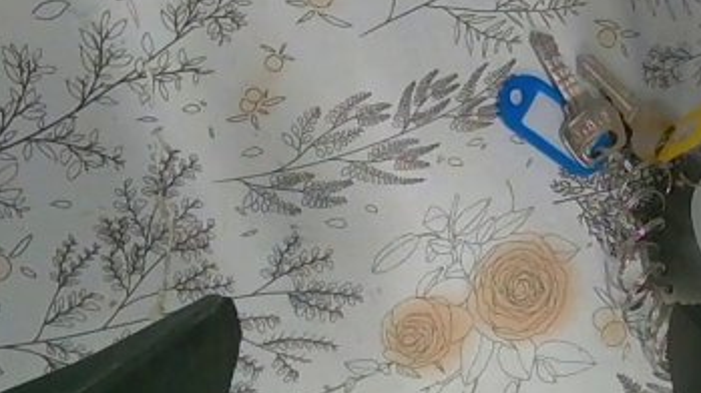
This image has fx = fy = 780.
(1) From the blue tag near 525,89, is the gripper toward the right or left edge of the image?
Solution: Left.
(2) Which sideways direction is away from the yellow tag near 693,127 for the gripper, left or right?
Solution: Left.
(3) If the camera-carrying gripper advances 2.3 inches, do the fingertips travel past the point even with the yellow tag near 693,127?
Solution: No.
